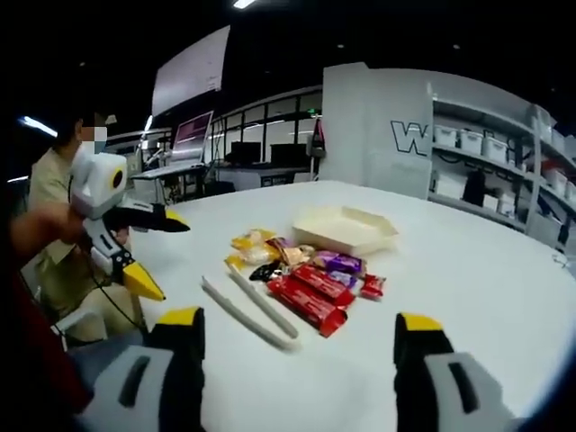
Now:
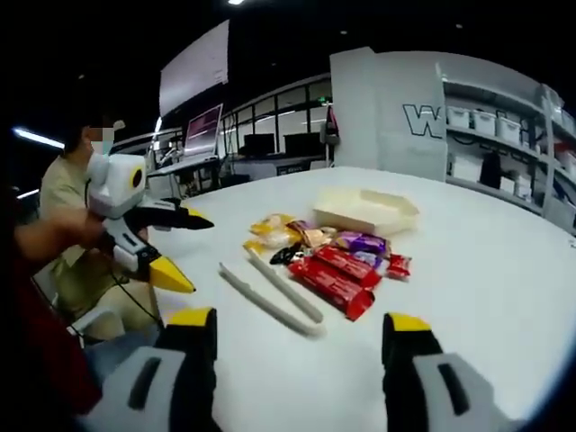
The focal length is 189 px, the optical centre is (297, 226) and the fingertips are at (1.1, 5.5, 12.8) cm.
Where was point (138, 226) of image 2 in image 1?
[116, 227]
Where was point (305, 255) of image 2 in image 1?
[283, 273]
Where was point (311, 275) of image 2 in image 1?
[288, 293]
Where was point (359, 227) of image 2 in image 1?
[336, 247]
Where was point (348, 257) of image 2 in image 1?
[324, 277]
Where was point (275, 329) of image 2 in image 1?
[254, 342]
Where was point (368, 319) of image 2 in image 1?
[341, 336]
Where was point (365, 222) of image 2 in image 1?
[343, 243]
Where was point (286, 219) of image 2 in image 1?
[267, 235]
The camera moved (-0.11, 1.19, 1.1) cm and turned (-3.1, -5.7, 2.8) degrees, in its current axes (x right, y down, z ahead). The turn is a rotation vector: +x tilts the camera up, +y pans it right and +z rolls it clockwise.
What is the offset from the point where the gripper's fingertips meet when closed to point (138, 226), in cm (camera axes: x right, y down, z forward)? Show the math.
Same point in image 1: (116, 227)
Lens distortion: too large to triangulate
Depth by eye ≈ 16.9 cm
Right of the camera ≈ -19.5 cm
Down from the camera ≈ -0.1 cm
From the fingertips = (right, down, depth) - fingertips = (-19.5, -0.1, 16.9) - (1.1, 5.5, 12.8) = (-20.6, -5.6, 4.1) cm
Between the fingers? no
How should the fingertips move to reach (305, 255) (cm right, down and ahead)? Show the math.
Same point in image 1: (283, 273)
Lens distortion: small
With the camera's turn undone = (283, 273) rotated by (3.1, 5.7, -2.8) degrees = (304, 262)
Shift in y = 262 - 255 = 7 px, too small to triangulate
Depth by eye ≈ 23.0 cm
Right of the camera = (x - centre x) × depth / focal length = (305 - 297) × 23.0 / 189 = 1.0 cm
Down from the camera = (y - centre y) × depth / focal length = (255 - 226) × 23.0 / 189 = 3.5 cm
From the fingertips = (right, down, depth) - fingertips = (1.0, 3.5, 23.0) - (1.1, 5.5, 12.8) = (-0.1, -2.0, 10.2) cm
Between the fingers? no
